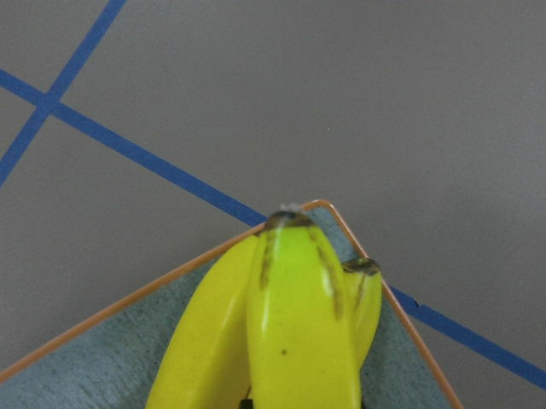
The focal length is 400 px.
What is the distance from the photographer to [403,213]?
0.254 meters

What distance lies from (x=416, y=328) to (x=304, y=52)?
0.635 ft

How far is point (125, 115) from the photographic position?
26.1cm

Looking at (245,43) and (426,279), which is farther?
(245,43)

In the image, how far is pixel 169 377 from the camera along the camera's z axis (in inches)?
5.86

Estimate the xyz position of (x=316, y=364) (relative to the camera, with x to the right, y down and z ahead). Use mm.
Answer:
(12, 43, 106)

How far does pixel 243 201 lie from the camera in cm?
25.4

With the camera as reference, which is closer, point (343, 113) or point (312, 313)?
point (312, 313)

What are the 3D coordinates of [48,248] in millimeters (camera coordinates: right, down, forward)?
(-141, 27, 248)

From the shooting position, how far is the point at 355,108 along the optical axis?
0.862 ft

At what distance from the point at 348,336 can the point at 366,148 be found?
16.8 centimetres

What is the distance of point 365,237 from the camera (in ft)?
0.824

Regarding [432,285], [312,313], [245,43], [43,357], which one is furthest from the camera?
[245,43]

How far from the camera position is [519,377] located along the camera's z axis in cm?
24.1

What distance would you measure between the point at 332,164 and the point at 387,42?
0.310ft

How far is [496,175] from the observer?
25.8 cm

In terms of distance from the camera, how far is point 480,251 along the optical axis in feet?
0.823

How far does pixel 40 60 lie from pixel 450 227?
292 mm

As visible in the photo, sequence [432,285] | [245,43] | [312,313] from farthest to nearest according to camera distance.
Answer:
[245,43] → [432,285] → [312,313]

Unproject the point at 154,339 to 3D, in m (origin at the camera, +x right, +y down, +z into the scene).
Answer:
(-0.057, 0.064, 0.190)

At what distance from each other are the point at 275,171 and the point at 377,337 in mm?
119

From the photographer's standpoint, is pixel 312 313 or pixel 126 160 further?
pixel 126 160

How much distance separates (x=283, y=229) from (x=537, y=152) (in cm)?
22.3
